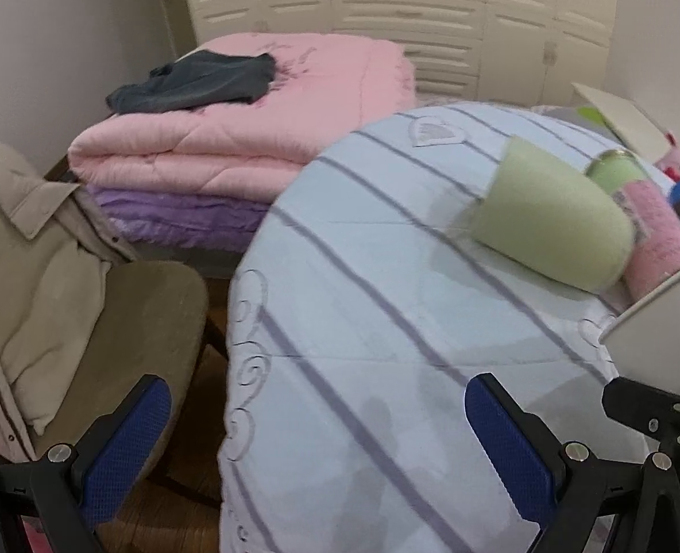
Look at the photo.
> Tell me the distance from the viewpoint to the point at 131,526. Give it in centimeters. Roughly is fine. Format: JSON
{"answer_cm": 66}
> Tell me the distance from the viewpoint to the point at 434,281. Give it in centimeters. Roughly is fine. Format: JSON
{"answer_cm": 22}
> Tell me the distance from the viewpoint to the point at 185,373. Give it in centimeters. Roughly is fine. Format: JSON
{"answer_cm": 49}
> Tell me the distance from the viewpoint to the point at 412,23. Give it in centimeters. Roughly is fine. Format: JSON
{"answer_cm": 145}
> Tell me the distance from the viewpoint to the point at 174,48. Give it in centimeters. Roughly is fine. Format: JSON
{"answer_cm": 269}
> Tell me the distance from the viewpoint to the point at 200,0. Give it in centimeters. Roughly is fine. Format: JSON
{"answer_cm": 142}
